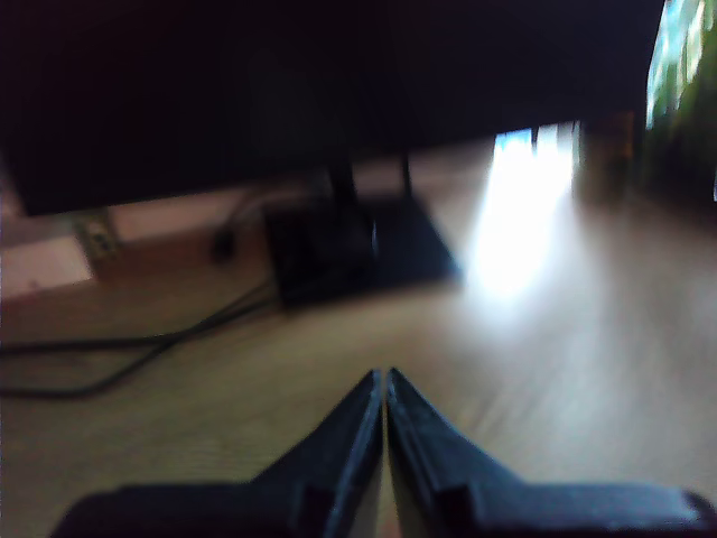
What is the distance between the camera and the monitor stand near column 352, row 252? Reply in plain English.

In this image, the depth of the monitor stand near column 352, row 252 is roughly 45.8 cm.

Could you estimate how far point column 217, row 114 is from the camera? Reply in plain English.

The distance from the camera to point column 217, row 114 is 41.4 cm.

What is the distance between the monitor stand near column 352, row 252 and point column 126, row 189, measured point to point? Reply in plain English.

The 3D distance between the monitor stand near column 352, row 252 and point column 126, row 189 comes to 20.2 cm.

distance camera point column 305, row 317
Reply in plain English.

Relative to the camera, point column 305, row 317 sits at a depth of 43.8 cm.

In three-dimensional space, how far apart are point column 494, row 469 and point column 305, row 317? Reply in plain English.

A string stretched from point column 494, row 469 to point column 305, row 317 would measure 36.2 cm.

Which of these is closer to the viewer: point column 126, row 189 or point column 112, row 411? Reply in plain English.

From the camera's viewpoint, the closer of point column 126, row 189 and point column 112, row 411 is point column 112, row 411.

